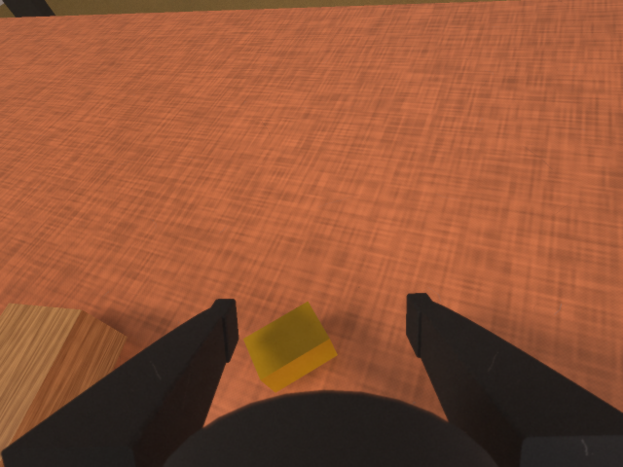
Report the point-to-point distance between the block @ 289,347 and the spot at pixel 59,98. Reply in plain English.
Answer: They're about 0.393 metres apart.
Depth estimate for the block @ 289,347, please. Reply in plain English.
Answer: Its depth is about 0.162 metres.
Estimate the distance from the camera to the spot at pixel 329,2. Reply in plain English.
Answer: Maybe 2.238 metres.
